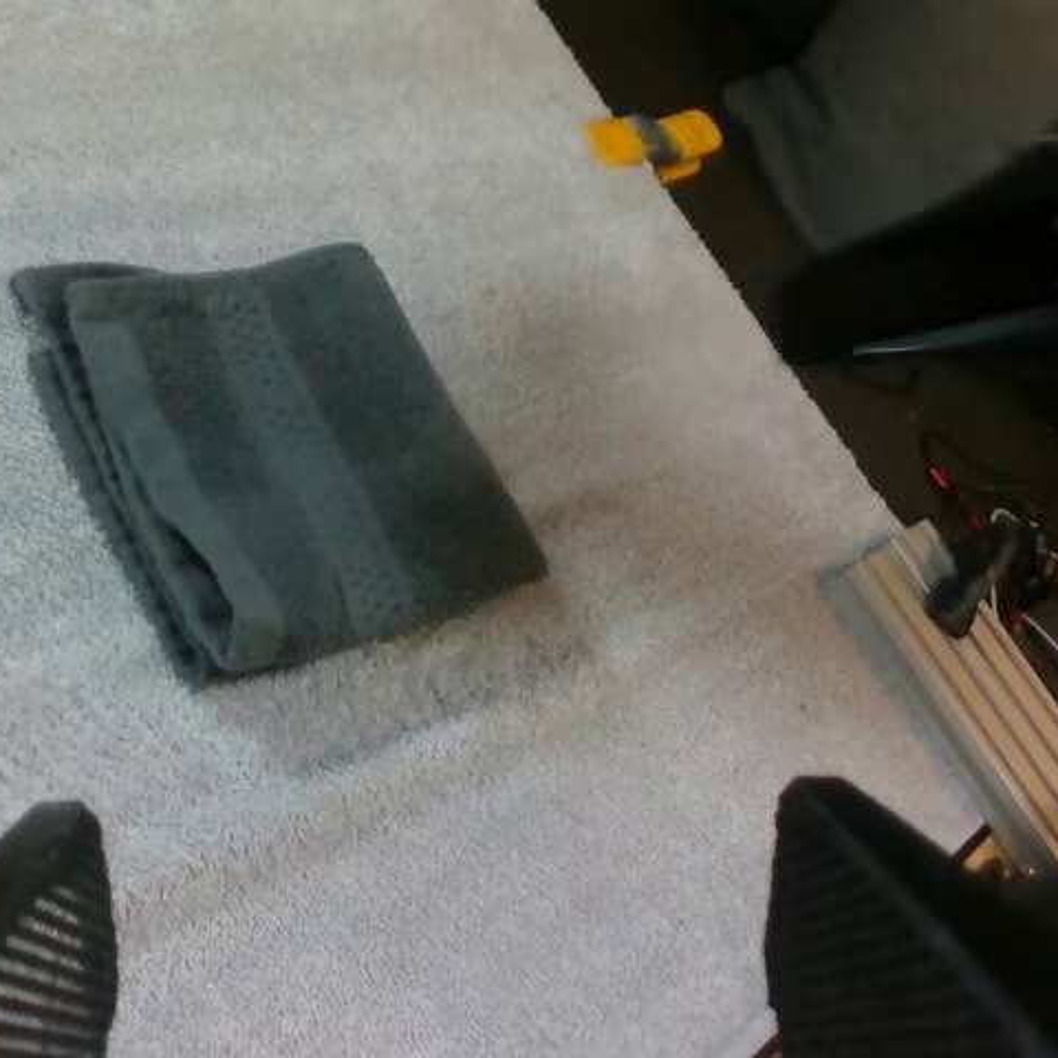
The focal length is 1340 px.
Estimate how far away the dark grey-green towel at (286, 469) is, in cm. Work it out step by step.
Physical span ≈ 14.1 cm
Opposite edges: (195, 277), (367, 639)
Span in the image = √((367 - 195)² + (639 - 277)²) = 401 px
Depth = focal length × physical span / span in the image = 1340 × 14.1 / 401 = 47.1 cm
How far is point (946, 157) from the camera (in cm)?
108.7
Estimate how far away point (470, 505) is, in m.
0.471
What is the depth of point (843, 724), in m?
0.547
